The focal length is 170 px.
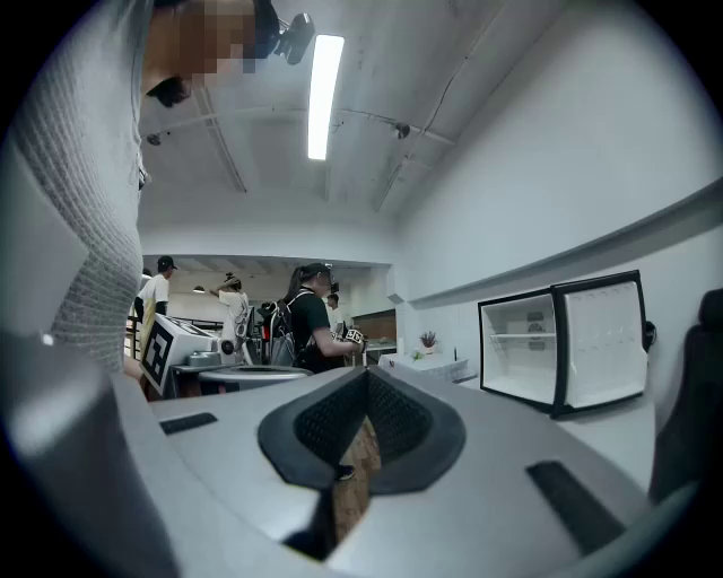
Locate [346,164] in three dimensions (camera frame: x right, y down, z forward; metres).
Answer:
(-0.244, -1.641, 2.025)

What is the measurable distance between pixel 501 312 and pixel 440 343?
132.4 cm

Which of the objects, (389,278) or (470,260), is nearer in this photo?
(470,260)

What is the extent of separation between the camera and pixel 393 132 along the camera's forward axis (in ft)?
4.351

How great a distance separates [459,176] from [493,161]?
0.454 metres

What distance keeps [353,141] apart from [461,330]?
2.479 m

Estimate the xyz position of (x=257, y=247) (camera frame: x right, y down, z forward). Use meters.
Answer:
(-1.619, -0.567, 2.304)

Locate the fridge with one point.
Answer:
(554, 350)

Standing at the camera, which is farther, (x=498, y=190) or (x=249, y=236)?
(x=249, y=236)

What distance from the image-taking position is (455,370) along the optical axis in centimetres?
137.1

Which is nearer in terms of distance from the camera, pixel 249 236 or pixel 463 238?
pixel 463 238

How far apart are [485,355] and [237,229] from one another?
10.709 feet

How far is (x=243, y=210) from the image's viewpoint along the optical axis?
7.645 ft

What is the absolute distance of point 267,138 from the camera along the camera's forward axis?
1.558 meters

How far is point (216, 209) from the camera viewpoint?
86.92 inches

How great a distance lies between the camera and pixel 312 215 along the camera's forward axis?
2.618m

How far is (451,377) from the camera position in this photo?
52.93 inches

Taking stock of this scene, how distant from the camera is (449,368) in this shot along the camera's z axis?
1361mm
